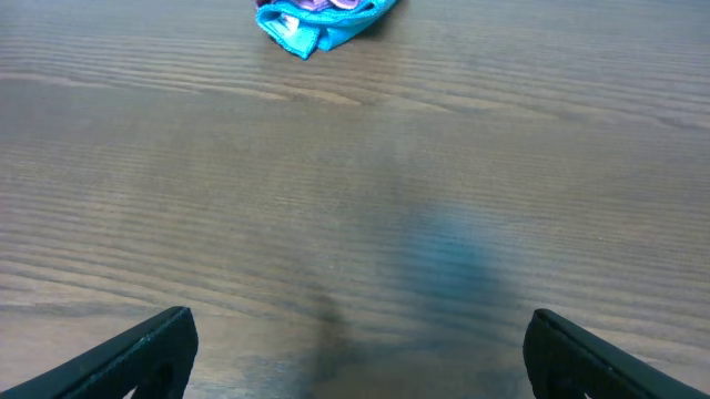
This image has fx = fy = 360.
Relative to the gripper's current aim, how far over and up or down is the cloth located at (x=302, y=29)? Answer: Move 5.0 centimeters left and 6.8 centimeters up to align with the cloth located at (x=302, y=29).
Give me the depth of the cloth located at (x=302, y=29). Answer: I'd estimate 32.7 centimeters.
